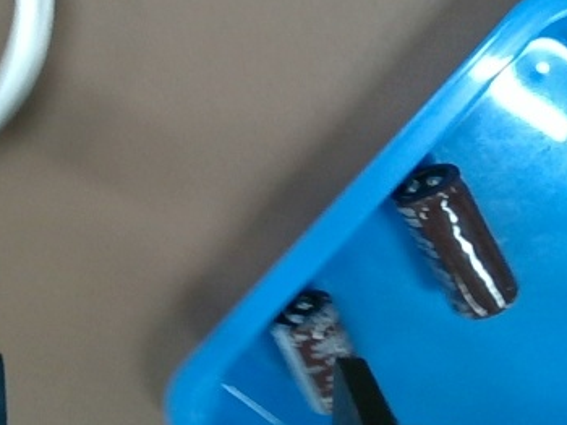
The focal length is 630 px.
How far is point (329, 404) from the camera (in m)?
0.28
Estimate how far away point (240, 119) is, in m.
0.27
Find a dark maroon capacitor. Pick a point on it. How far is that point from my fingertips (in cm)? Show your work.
Where the fingertips would meet: pixel (168, 397), depth ≈ 16.4 cm
Dark maroon capacitor: pixel (434, 201), depth ≈ 25.2 cm
Forward = object depth - fingertip depth = 25.2 - 16.4 = 8.8 cm
Right of the fingertips ≈ 10.2 cm
Down from the fingertips ≈ -4.5 cm
Total distance = sqrt(forward^2 + right^2 + down^2) = sqrt(8.8^2 + 10.2^2 + (-4.5)^2) = 14.2 cm
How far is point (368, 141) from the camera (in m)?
0.27
